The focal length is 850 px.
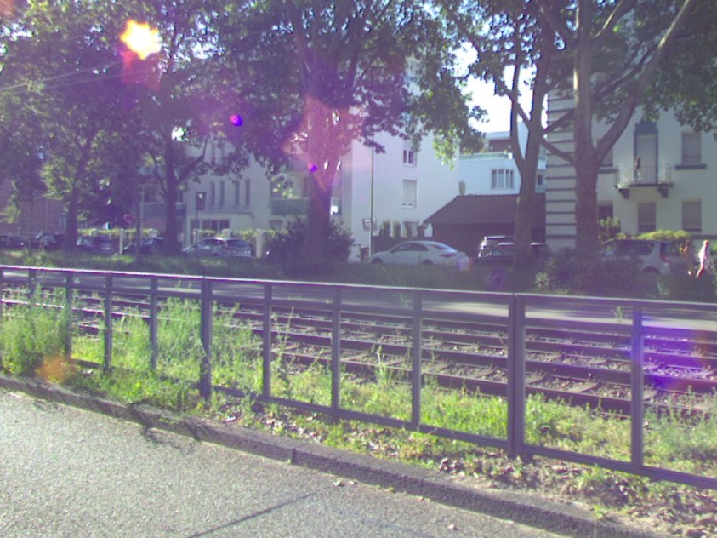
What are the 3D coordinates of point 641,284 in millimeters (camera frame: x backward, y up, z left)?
(-22723, -395, -7676)

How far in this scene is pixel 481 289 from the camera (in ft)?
79.9

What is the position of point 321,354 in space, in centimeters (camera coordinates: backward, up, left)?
(-1178, -113, 49)

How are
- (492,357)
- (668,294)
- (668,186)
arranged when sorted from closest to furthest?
(492,357) < (668,294) < (668,186)

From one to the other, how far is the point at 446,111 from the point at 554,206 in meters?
11.8

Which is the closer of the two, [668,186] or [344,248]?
[344,248]

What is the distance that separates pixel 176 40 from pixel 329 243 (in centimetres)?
1619

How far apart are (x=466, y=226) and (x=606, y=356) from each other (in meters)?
38.0

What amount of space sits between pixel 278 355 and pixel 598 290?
11.5 meters

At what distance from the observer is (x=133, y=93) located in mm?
34489

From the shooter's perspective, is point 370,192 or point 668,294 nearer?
point 668,294

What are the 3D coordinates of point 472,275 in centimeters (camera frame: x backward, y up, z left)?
(-2799, -19, -380)

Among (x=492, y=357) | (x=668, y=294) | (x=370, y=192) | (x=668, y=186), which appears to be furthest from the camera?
(x=370, y=192)

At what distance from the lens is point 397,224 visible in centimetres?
5881

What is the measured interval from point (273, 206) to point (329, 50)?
27.4 metres

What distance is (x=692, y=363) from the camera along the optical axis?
389 inches

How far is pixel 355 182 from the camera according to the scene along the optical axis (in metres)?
55.5

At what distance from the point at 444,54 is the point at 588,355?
29.6 m

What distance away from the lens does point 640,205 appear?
42.0 meters

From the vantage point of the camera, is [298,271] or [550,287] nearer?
[550,287]

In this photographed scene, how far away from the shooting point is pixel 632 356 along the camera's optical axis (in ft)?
38.0

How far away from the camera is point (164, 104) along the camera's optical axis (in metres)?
40.8

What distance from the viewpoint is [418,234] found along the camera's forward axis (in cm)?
6063
